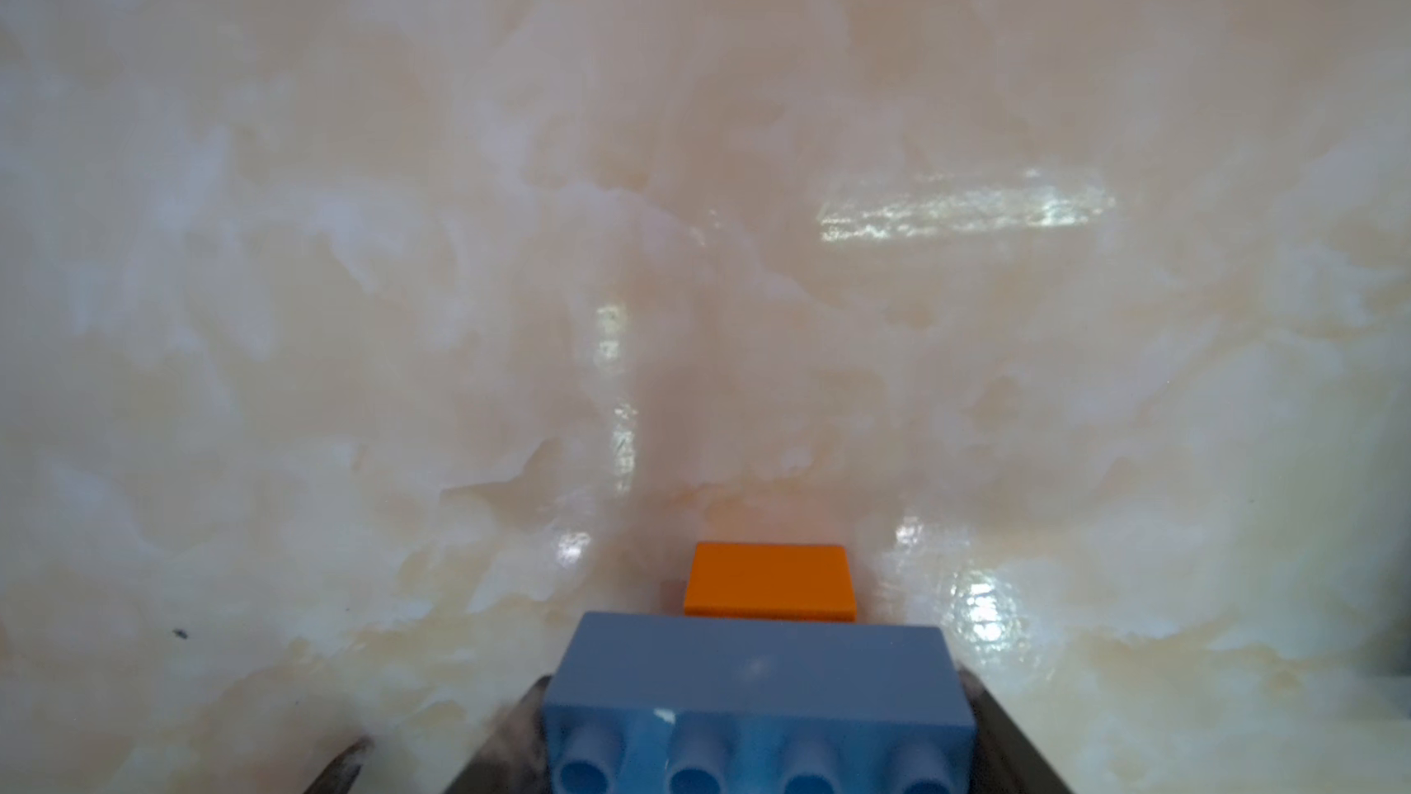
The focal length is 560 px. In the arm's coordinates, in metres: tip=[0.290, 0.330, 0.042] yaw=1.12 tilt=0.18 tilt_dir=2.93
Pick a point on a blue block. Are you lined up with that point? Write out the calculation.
Blue block: at (758, 752)
Spot straight below the gripper: (744, 719)
Offset right in the picture ≈ 0.002 m
Offset up in the picture ≈ 0.013 m, after correcting for the viewing angle (in raw pixels, the point is below the landing spot)
Picture right, in the arm's axes = (cos(yaw), sin(yaw)) = (cos(1.12), sin(1.12)) = (0.436, 0.900)
Picture up, in the arm's axes = (-sin(yaw), cos(yaw)) = (-0.900, 0.436)
Move = offset right × picture right + offset up × picture up = 0.002 × (0.436, 0.900) + 0.013 × (-0.900, 0.436) = (-0.011, 0.007) m
Target = tip + move = (0.290, 0.330) + (-0.011, 0.007) = (0.279, 0.337) m
Length of the move = √((-0.011)² + 0.007²) = 0.013 m
Lined up (within 0.02 m)? 0.013 < 0.02, so yes
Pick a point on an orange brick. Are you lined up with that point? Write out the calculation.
Orange brick: at (741, 569)
Spot straight below the gripper: (744, 719)
Offset right in the picture ≈ -0.002 m
Offset up in the picture ≈ 0.013 m
Picture right, in the arm's axes = (cos(yaw), sin(yaw)) = (cos(1.12), sin(1.12)) = (0.436, 0.900)
Picture up, in the arm's axes = (-sin(yaw), cos(yaw)) = (-0.900, 0.436)
Move = offset right × picture right + offset up × picture up = -0.002 × (0.436, 0.900) + 0.013 × (-0.900, 0.436) = (-0.013, 0.004) m
Target = tip + move = (0.290, 0.330) + (-0.013, 0.004) = (0.277, 0.334) m
Length of the move = √((-0.013)² + 0.004²) = 0.014 m
Lined up (within 0.02 m)? 0.014 < 0.02, so yes
